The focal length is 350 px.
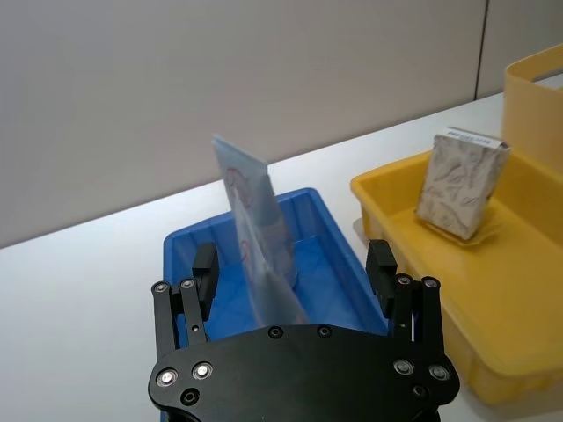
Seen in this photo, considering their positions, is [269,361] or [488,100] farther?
[488,100]

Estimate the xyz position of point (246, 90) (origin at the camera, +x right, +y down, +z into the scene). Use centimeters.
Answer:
(-4.9, -17.4, 49.6)

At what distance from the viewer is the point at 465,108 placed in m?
0.618

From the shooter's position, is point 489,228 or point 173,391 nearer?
point 173,391

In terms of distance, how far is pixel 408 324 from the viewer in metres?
0.138

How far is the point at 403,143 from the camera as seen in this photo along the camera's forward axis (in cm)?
56.6

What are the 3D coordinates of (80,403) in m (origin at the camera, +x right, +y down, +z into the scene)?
(-0.186, 0.178, 0.318)

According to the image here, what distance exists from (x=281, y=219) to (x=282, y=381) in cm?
20.4

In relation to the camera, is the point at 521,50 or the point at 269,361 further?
the point at 521,50

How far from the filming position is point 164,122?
48.6cm

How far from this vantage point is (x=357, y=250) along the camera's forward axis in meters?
0.404

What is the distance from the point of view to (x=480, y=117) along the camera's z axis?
0.587 metres

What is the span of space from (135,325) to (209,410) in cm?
31.8

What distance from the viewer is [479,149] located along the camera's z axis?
1.021 ft

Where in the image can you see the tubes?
(254, 247)

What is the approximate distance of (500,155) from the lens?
30.1cm

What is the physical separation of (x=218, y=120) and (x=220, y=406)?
46.0cm
